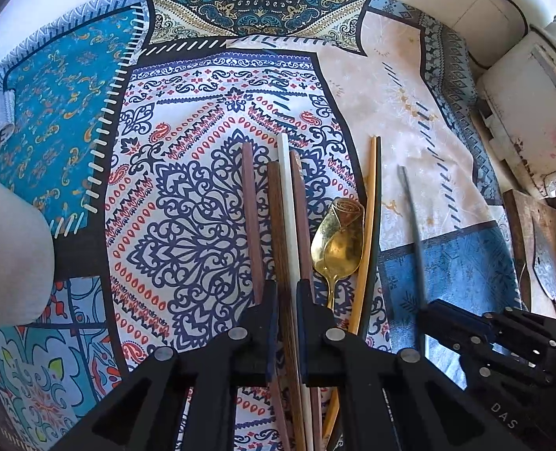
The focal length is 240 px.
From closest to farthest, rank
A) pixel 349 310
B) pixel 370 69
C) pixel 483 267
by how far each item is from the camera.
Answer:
1. pixel 349 310
2. pixel 483 267
3. pixel 370 69

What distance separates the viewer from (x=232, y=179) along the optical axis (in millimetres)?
144

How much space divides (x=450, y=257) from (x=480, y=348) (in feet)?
0.316

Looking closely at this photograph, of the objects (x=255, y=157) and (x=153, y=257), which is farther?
(x=255, y=157)

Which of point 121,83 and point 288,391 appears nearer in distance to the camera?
point 288,391

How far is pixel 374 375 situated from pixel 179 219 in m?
0.123

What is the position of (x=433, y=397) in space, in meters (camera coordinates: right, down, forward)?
(0.046, 0.052, 0.047)

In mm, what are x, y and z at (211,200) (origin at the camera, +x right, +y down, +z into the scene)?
(-39, -15, 138)

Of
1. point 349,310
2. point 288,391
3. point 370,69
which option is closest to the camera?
point 288,391

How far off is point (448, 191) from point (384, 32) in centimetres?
21.9

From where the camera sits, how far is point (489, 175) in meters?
0.218

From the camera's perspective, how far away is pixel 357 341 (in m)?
0.074

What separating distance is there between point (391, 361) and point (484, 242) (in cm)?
20.8

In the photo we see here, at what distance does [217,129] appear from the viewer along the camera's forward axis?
0.149 m

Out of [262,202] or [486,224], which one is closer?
[262,202]

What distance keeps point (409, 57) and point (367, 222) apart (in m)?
0.260

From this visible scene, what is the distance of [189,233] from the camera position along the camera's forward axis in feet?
0.429

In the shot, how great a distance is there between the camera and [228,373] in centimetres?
6.1

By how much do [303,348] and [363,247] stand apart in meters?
0.087

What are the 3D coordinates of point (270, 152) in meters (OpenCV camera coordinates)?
(-0.005, -0.048, 0.154)

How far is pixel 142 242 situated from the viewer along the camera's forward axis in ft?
0.405

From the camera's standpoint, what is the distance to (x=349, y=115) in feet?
0.577

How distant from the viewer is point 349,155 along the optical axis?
16.4cm
